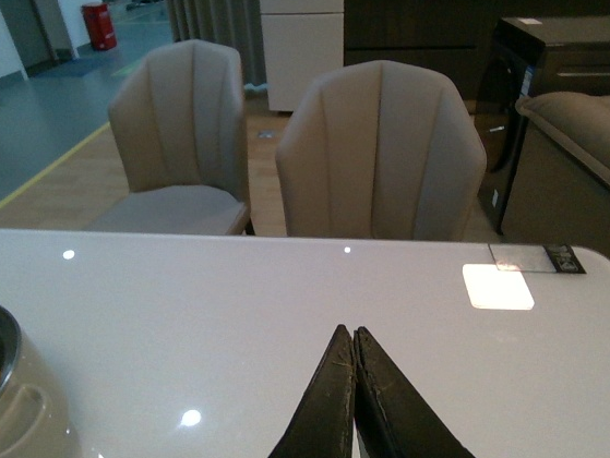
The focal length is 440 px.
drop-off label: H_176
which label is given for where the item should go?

the drop-off label is H_176.

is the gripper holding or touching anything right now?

no, the gripper looks closed and empty above the white table.

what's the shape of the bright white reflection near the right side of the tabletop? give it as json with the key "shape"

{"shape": "roughly rectangular"}

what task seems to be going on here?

unclear, maybe moving around over a table

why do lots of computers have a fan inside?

the fan moves air through to keep the parts from overheating.

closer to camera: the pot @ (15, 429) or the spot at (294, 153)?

Of the pot @ (15, 429) and the spot at (294, 153), the one in front from the camera's view is the pot @ (15, 429).

